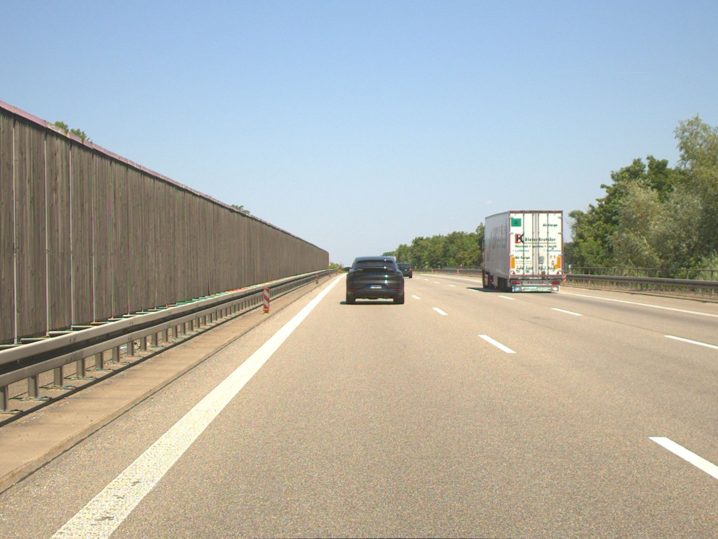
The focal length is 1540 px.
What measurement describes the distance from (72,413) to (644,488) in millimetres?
6083

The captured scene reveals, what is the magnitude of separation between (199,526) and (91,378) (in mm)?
9727

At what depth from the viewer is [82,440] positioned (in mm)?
12169

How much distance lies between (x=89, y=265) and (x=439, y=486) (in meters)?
14.5

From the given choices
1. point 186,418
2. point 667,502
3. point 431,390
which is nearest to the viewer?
point 667,502

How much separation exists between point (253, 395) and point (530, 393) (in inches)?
128

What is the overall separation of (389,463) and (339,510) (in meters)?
2.31

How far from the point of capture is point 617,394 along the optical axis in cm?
1808

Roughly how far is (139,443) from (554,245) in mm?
61113

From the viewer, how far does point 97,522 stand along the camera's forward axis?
894 cm

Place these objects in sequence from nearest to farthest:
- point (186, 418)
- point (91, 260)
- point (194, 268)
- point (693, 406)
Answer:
point (186, 418), point (693, 406), point (91, 260), point (194, 268)

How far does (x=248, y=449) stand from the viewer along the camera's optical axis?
12.4 m

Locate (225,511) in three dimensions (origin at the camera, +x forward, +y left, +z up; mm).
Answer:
(9333, 812, -1454)

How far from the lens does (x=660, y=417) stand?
1528cm

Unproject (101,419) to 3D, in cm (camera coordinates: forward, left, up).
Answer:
(1400, 234, -135)

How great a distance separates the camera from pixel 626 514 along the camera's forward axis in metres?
9.39

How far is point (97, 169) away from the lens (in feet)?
81.3

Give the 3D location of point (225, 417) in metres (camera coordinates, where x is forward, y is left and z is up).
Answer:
(14.82, 1.28, -1.42)

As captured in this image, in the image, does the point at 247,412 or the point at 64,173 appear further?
the point at 64,173

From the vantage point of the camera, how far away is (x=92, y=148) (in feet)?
80.2

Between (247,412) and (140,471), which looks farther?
(247,412)

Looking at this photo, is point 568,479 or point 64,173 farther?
point 64,173

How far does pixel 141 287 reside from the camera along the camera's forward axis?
29.5 meters
